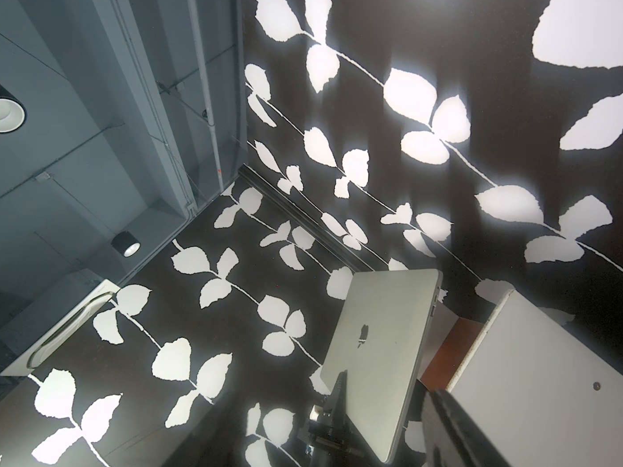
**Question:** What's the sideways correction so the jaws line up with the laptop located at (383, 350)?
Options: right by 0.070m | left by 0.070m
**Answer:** right by 0.070m

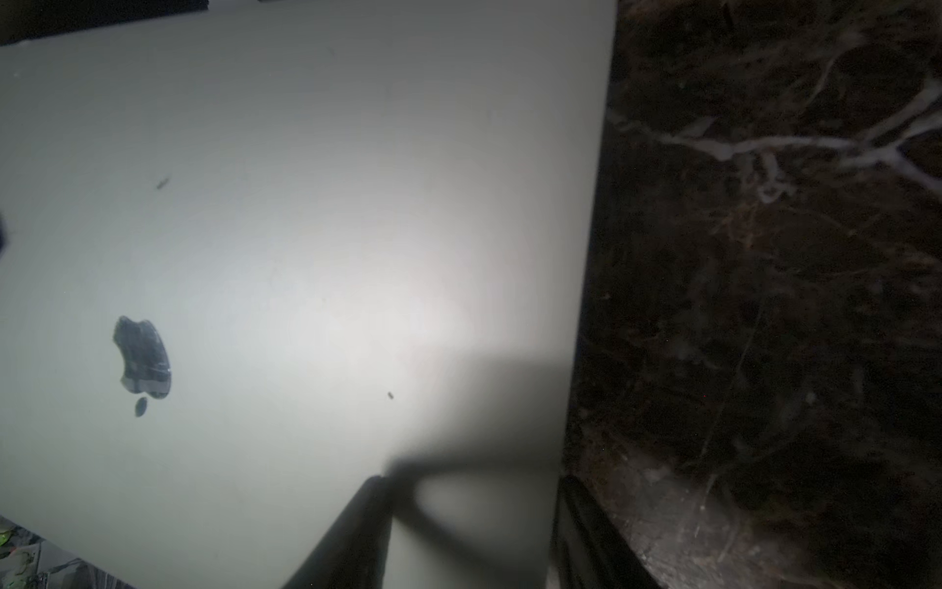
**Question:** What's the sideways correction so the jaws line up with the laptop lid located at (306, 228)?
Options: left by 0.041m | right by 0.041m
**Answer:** left by 0.041m

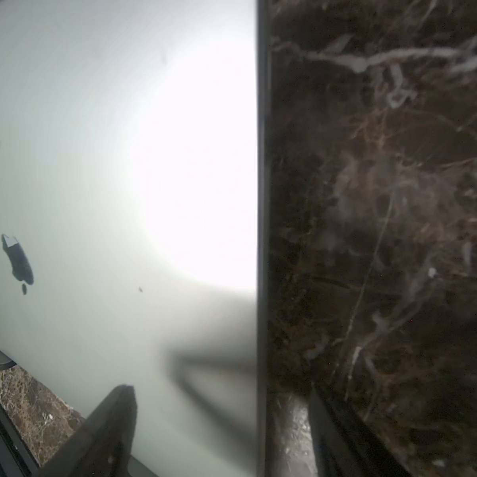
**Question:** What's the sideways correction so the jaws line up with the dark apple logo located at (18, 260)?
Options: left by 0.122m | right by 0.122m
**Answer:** left by 0.122m

